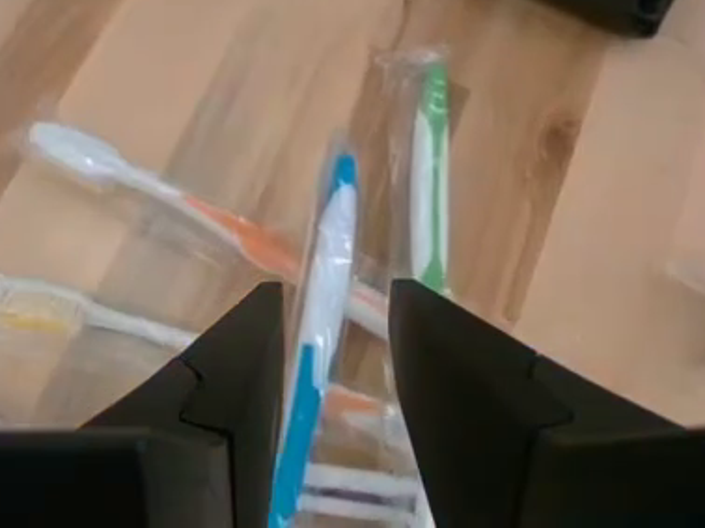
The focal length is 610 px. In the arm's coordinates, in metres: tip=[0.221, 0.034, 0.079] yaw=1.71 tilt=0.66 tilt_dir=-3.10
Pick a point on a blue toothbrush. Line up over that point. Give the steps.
Blue toothbrush: pixel (314, 295)
Where the gripper would land: (301, 341)
Gap right in the image ~ 0.004 m
Gap up in the image ~ 0.015 m
Image right, in the arm's axes = (cos(yaw), sin(yaw)) = (cos(1.71), sin(1.71)) = (-0.139, 0.990)
Image up, in the arm's axes = (-sin(yaw), cos(yaw)) = (-0.990, -0.139)
Move = gap right * image right + gap up * image up = 0.004 * (-0.139, 0.990) + 0.015 * (-0.990, -0.139) = (-0.015, 0.002) m
Goal = tip + move = (0.221, 0.034) + (-0.015, 0.002) = (0.206, 0.036) m
Length of the move = sqrt((-0.015)**2 + 0.002**2) = 0.015 m
Lined up before the move (within 0.02 m)? 0.015 < 0.02, so yes
